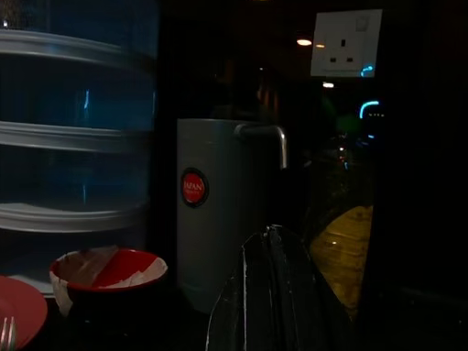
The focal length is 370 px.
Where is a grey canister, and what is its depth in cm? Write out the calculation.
Position in the image: (226, 159)
Edge pixels: (177, 215), (266, 215)
Span in the image = 266 - 177 = 89 px
Real span ≈ 11.4 cm
Distance = focal length * real span / span in the image = 370 * 11.4 / 89 = 47.4 cm
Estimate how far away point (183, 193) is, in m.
0.468
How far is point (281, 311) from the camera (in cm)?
7.4
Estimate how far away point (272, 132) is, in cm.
35.8
